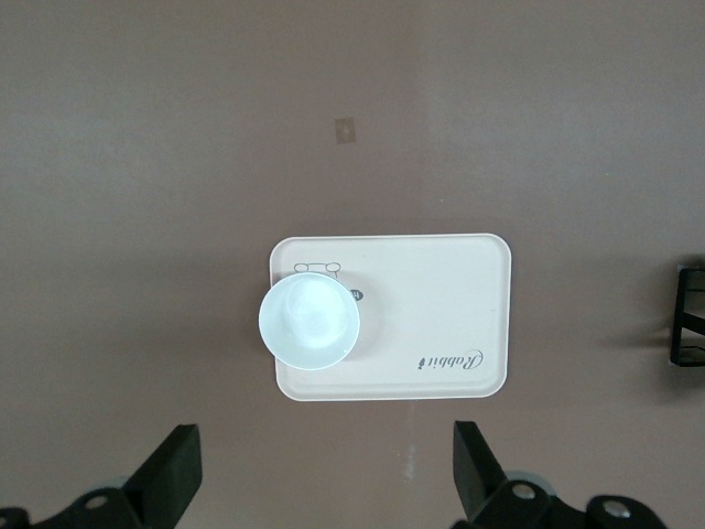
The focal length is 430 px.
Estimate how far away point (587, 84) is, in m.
0.512
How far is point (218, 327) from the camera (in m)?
0.564
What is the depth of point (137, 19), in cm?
50.2
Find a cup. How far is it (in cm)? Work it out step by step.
Position in the image: (310, 322)
Edge pixels: (259, 321), (359, 321)
Apparent span = 359 - 259 = 100 px
Physical span: about 11.9 cm
Depth = focal length * physical span / apparent span = 430 * 11.9 / 100 = 51.2 cm
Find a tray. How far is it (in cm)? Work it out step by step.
Position in the image: (441, 320)
Edge pixels: (389, 236), (393, 399)
Apparent span = sqrt((393 - 389)^2 + (399 - 236)^2) = 163 px
Physical span: about 22.1 cm
Depth = focal length * physical span / apparent span = 430 * 22.1 / 163 = 58.3 cm
